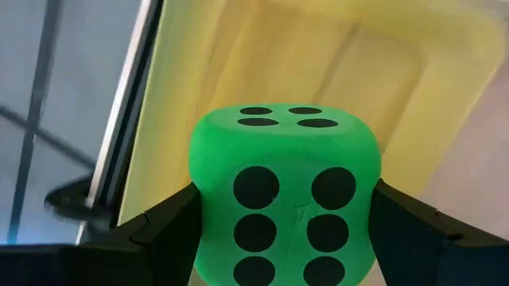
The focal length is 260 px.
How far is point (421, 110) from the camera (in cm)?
19.7
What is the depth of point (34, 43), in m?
1.280
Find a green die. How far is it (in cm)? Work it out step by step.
Pixel: (285, 157)
Edge pixels: (202, 195), (371, 195)
Apparent span = 371 - 202 = 169 px
Real span ≈ 6.0 cm
Depth = focal length · real span / apparent span = 260 · 6.0 / 169 = 9.2 cm
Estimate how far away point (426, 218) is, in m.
0.069
